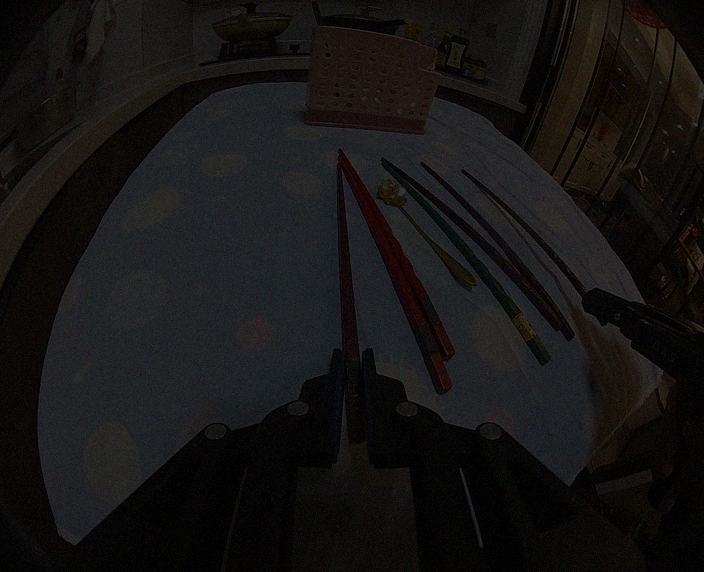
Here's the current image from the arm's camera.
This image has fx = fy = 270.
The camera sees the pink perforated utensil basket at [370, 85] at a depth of 285 mm.
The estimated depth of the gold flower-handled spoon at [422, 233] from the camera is 202 mm.
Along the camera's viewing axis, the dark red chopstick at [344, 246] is 177 mm out.
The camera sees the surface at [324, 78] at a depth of 269 mm.
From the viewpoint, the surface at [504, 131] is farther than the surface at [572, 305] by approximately 748 mm.
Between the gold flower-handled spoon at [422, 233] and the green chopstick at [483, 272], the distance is 56 mm.
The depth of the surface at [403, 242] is 192 mm.
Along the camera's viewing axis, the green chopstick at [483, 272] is 181 mm out.
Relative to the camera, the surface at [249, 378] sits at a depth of 118 mm.
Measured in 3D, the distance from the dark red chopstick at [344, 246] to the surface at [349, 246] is 4 mm.
